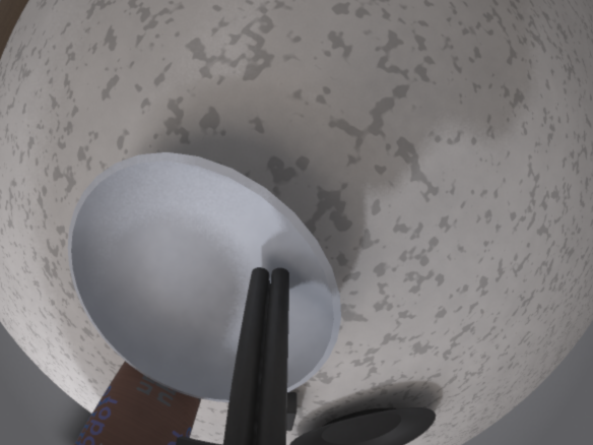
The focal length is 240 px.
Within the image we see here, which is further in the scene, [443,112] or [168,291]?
[168,291]

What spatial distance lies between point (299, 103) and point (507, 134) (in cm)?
12.8

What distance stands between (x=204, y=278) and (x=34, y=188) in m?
0.17

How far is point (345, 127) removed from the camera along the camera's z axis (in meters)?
0.10

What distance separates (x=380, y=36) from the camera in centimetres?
8.8

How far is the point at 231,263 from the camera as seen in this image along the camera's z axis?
0.12m

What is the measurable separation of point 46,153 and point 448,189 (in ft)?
0.86

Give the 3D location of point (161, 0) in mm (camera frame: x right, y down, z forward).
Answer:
(-73, -122, 76)

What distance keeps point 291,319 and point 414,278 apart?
0.07 m

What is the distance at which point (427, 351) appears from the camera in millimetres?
149

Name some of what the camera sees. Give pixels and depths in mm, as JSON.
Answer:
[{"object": "can", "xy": [135, 422], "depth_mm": 78}, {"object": "plate", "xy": [367, 433], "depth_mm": 188}, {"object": "bowl", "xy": [194, 270], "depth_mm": 120}]

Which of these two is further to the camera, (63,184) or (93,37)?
(63,184)

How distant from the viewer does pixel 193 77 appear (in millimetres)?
94

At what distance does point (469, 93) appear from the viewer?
0.311 ft

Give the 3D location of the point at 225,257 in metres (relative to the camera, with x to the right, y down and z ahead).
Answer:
(-0.036, 0.018, 0.117)

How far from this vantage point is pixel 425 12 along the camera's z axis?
81 mm

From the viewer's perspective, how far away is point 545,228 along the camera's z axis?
0.393 feet
